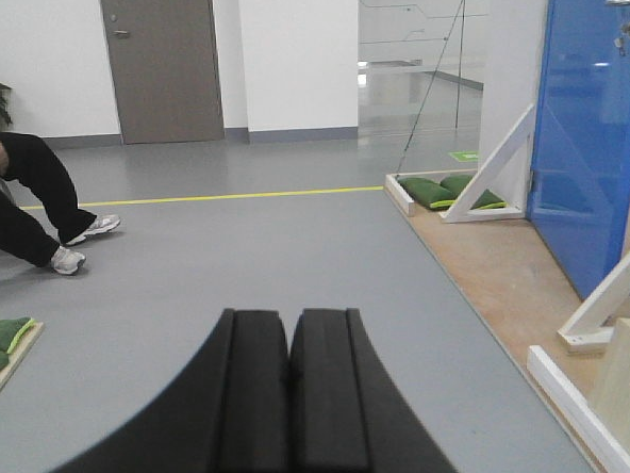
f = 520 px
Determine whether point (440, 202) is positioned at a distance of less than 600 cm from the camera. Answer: Yes.
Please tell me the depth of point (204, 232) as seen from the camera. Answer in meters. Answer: 2.695
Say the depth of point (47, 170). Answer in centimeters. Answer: 233.4
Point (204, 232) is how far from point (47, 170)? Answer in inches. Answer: 30.9
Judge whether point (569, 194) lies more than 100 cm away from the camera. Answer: Yes.
